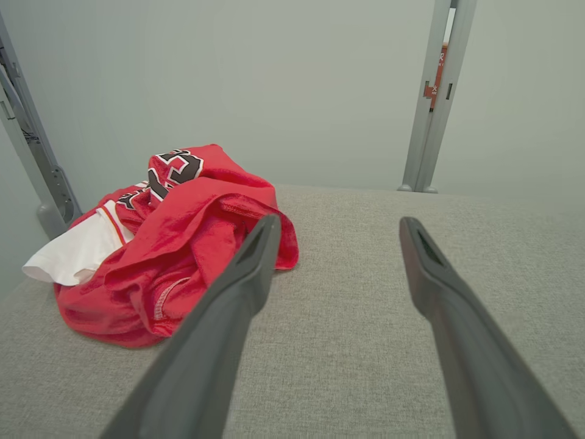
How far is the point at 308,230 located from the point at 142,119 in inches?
24.08

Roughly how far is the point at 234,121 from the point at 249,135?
0.155 ft

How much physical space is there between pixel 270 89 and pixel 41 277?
55.0 centimetres

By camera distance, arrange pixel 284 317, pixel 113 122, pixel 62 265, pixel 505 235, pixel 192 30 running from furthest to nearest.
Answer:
pixel 113 122 > pixel 192 30 > pixel 505 235 > pixel 62 265 > pixel 284 317

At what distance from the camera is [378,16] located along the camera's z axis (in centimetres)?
55.9

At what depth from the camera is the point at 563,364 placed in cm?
20.8

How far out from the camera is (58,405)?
0.219 metres

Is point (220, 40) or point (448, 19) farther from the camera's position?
point (220, 40)

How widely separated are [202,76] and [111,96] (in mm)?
239

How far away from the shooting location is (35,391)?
0.228m

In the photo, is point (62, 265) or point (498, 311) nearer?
point (498, 311)

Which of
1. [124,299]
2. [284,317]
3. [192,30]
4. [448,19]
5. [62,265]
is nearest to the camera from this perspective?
[124,299]

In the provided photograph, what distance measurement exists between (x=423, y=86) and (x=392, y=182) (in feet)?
0.780

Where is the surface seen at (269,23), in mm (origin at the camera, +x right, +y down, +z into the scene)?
(-47, -404, 600)

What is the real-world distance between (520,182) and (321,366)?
0.752 m

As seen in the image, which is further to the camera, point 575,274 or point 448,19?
point 448,19

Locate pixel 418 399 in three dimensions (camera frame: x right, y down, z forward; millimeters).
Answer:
(89, 128, 202)

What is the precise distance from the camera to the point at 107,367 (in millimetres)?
239

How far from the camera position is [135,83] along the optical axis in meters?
0.712

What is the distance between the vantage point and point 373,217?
15.22 inches

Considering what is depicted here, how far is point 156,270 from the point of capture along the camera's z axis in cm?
24.5

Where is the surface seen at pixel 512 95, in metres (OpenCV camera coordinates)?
(0.483, -0.275, 0.586)

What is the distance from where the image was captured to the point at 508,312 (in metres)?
0.249
